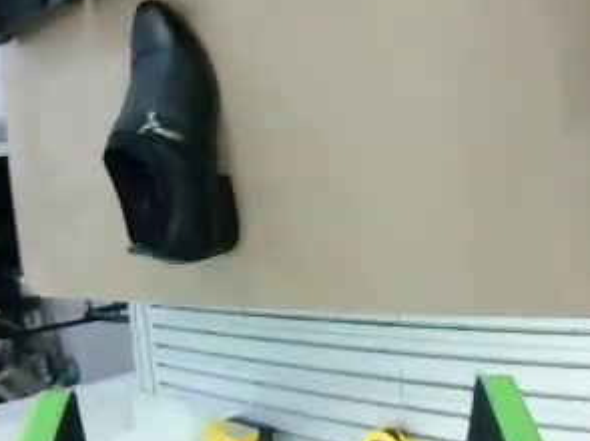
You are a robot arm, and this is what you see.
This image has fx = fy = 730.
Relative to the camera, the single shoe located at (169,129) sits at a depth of 0.65 m.
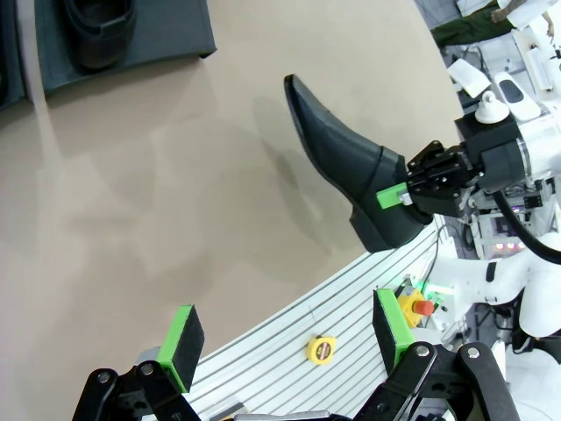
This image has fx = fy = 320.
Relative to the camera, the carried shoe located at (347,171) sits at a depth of 0.37 m.
